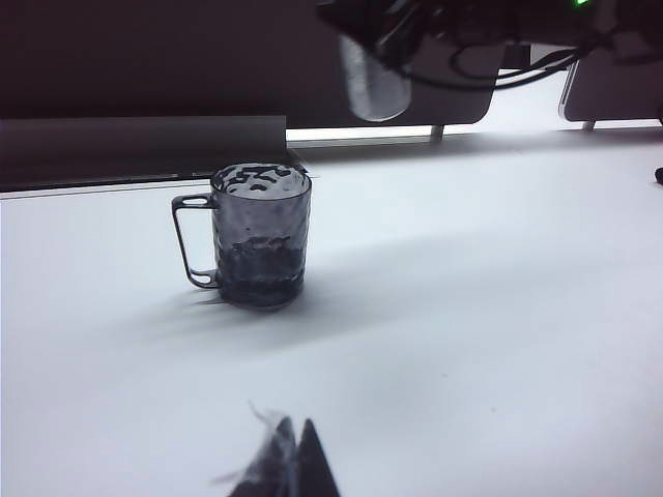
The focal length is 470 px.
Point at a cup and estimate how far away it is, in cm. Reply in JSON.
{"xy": [259, 202], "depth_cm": 33.4}
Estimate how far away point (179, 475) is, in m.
0.253
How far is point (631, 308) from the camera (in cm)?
44.0
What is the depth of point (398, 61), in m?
0.351
